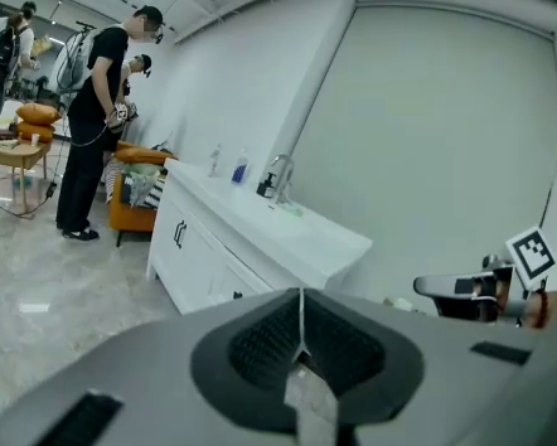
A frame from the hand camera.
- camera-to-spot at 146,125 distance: 3182 millimeters
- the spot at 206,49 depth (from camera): 1985 millimeters
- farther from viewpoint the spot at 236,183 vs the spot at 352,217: the spot at 236,183
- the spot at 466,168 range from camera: 633 millimeters
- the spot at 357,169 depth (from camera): 983 millimeters
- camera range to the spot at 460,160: 649 millimeters
